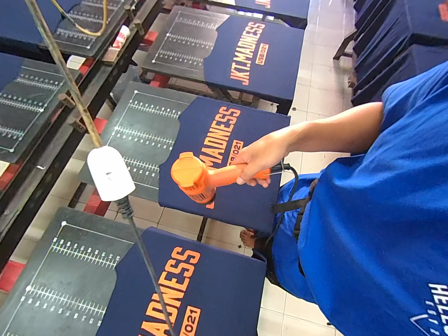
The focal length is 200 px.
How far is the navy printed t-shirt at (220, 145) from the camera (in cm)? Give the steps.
Opposite edges: (160, 165), (278, 191)
True span ≈ 38.5 cm
Span in the image = √((278 - 160)² + (191 - 165)²) = 121 px
Distance = focal length · true span / span in the image = 200 · 38.5 / 121 = 63.6 cm
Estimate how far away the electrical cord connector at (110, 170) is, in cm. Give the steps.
Opposite edges: (98, 147), (120, 199)
True span ≈ 7.3 cm
Span in the image = √((120 - 98)² + (199 - 147)²) = 56 px
Distance = focal length · true span / span in the image = 200 · 7.3 / 56 = 26.1 cm
